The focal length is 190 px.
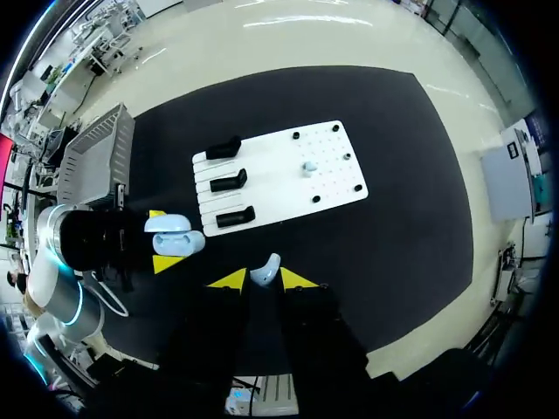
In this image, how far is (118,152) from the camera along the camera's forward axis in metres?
0.298

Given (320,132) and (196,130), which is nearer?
(320,132)

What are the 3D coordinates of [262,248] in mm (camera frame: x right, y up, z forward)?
(-11, -73, 299)

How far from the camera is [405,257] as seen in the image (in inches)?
10.97

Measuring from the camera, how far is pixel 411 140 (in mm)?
311

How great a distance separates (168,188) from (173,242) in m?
0.217

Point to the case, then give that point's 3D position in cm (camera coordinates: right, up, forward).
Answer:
(172, 236), at (-8.9, -3.0, 15.2)

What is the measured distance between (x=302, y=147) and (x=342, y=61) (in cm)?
31.7

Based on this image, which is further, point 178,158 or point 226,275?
point 178,158

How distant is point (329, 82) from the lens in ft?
1.120

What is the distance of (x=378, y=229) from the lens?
0.954 feet

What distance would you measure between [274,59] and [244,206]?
378mm

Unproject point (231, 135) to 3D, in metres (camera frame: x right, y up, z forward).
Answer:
(-0.073, 0.131, 0.332)

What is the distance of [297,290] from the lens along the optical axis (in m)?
0.086

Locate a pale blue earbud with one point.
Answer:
(268, 266)

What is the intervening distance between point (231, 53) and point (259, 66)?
0.113 m

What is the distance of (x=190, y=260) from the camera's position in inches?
11.94

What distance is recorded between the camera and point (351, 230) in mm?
294

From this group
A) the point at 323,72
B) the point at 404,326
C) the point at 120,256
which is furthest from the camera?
the point at 323,72
